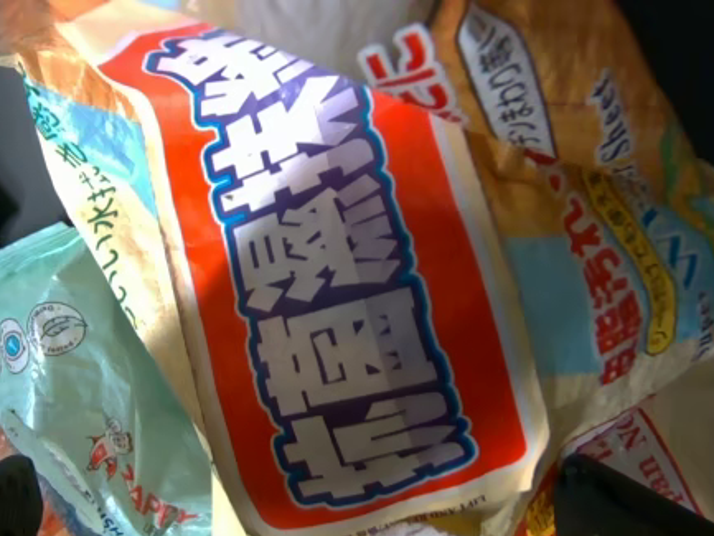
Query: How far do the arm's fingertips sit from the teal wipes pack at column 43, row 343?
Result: 3.2 in
